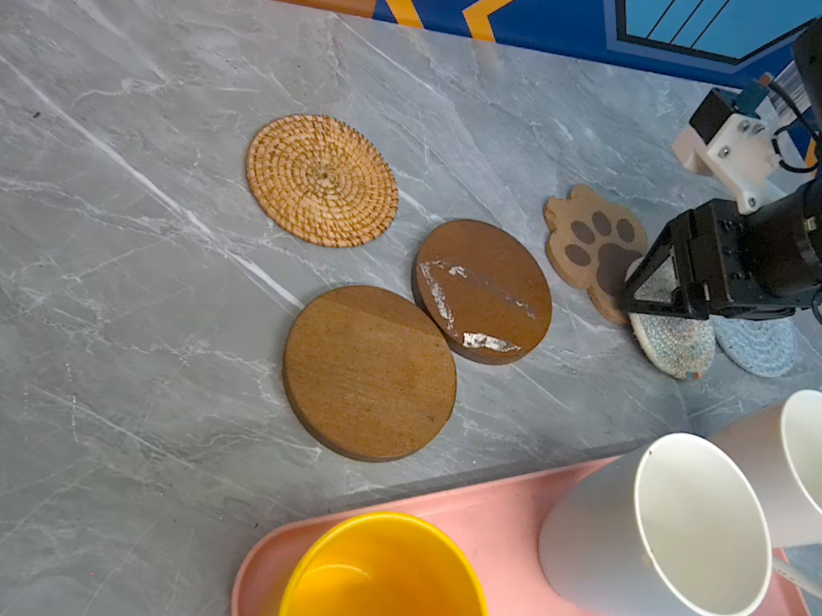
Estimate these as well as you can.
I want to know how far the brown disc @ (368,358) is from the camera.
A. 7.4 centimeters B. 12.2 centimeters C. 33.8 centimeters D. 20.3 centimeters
C.
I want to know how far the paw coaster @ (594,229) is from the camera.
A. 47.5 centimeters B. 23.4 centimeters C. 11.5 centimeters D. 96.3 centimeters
A.
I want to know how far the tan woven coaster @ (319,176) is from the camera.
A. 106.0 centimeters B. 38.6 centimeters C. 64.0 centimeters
B.
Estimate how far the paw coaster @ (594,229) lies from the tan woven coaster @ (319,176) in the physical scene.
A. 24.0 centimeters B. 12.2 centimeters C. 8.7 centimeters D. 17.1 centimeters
A.
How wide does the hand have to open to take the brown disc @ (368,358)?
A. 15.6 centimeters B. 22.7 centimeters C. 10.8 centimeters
C.
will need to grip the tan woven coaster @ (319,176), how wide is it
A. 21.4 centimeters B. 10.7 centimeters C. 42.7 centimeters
B.
